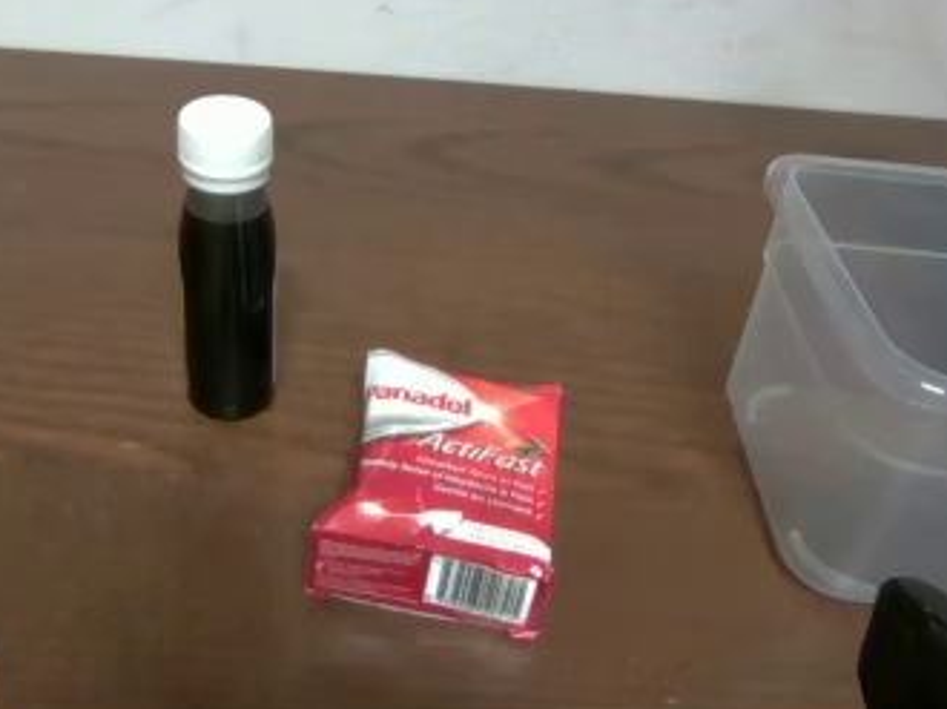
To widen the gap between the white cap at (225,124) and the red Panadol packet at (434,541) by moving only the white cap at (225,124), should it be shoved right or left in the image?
left

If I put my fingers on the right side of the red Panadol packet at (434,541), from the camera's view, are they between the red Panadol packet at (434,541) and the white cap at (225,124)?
no

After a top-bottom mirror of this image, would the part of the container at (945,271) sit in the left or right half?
right

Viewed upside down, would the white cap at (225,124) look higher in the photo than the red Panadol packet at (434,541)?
no

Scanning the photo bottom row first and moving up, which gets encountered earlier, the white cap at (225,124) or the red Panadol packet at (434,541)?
the red Panadol packet

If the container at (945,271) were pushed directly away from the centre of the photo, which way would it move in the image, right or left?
right

